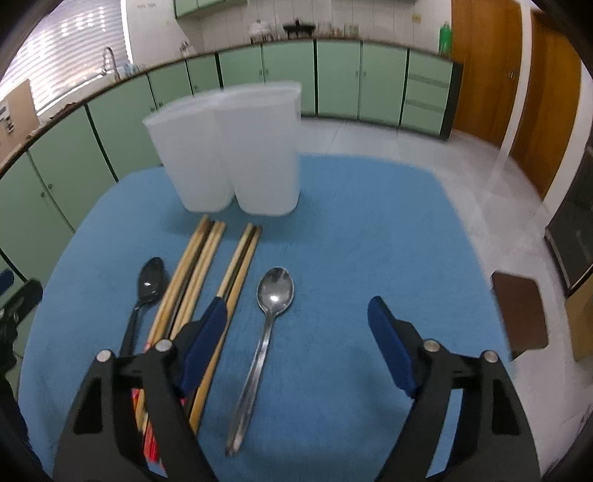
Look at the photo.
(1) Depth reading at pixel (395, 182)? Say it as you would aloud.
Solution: twenty-seven centimetres
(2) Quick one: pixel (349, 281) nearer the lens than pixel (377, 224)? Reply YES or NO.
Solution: YES
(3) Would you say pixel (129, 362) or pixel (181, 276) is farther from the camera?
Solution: pixel (181, 276)
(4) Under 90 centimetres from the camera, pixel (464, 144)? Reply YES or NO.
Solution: NO
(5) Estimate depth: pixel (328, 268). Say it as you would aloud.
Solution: nineteen centimetres
